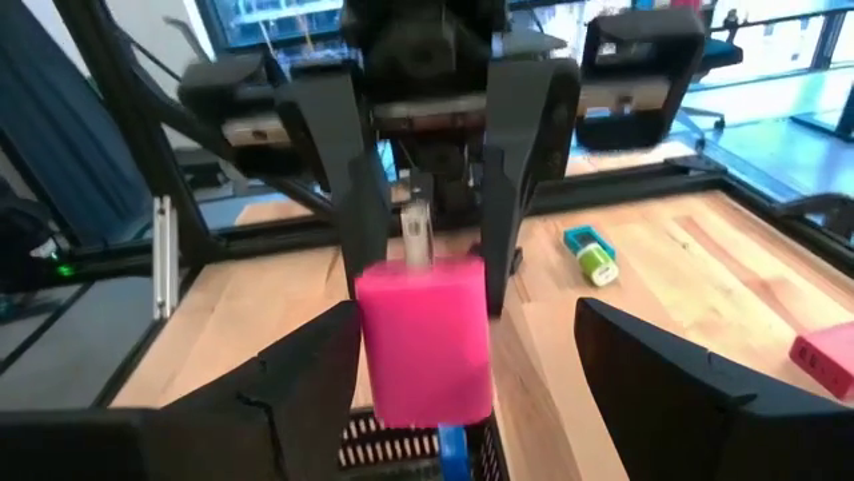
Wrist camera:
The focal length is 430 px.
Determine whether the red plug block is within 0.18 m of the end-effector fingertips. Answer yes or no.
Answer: no
